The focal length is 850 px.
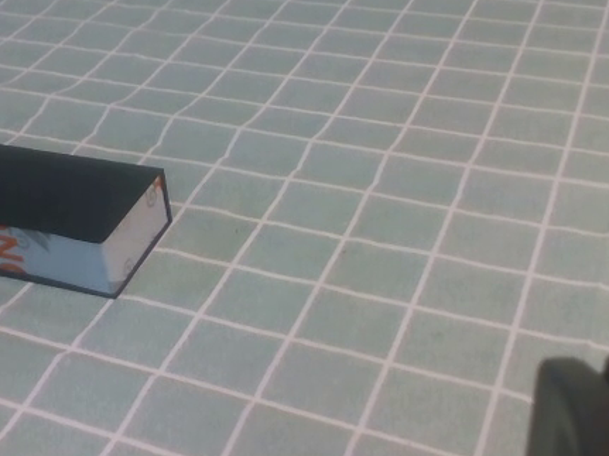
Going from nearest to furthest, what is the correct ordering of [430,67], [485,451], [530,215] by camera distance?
[485,451], [530,215], [430,67]

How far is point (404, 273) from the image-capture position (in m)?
0.461

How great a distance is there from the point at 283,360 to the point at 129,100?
29.9 cm

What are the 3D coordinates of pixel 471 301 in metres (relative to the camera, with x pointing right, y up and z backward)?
(0.085, -0.038, -0.440)

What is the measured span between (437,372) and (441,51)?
34.0 centimetres

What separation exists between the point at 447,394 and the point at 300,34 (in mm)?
403

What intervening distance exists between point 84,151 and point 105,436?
255mm

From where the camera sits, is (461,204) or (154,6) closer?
(461,204)

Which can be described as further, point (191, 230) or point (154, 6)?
point (154, 6)

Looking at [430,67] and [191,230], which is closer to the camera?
[191,230]

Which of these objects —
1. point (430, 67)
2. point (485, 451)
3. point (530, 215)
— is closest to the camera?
point (485, 451)

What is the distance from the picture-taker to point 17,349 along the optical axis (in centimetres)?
42.5

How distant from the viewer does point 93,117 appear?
617mm

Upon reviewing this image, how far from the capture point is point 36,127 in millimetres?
610

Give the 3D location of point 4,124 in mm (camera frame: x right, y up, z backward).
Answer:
(-215, 74, -614)

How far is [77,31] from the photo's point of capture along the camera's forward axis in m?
0.739

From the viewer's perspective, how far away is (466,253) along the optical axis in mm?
472

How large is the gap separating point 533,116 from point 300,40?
0.686 feet

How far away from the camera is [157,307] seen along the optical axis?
1.466 ft

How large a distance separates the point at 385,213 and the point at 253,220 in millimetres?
77

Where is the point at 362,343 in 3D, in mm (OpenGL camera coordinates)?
(28, -57, -419)

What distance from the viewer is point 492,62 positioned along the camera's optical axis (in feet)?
2.135

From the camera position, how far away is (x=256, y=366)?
41.0cm
